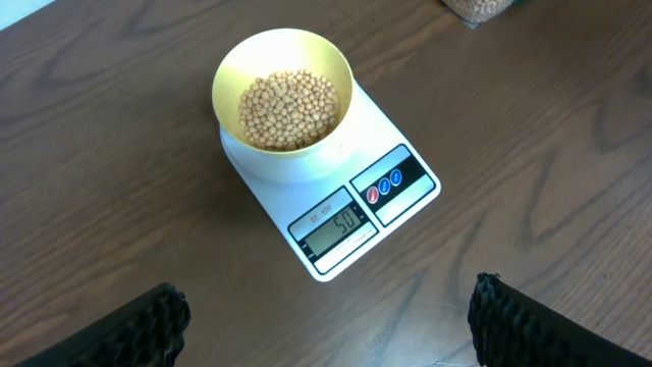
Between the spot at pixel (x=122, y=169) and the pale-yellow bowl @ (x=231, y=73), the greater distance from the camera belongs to the spot at pixel (x=122, y=169).
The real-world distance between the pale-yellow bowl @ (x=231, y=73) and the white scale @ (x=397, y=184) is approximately 7 inches.
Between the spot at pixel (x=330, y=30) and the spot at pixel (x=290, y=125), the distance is 7 inches.
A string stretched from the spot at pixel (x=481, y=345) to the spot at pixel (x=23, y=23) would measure 22 inches.
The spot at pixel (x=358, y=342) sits 12 inches from the camera.
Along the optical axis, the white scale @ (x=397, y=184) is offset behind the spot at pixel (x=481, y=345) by 9 inches.
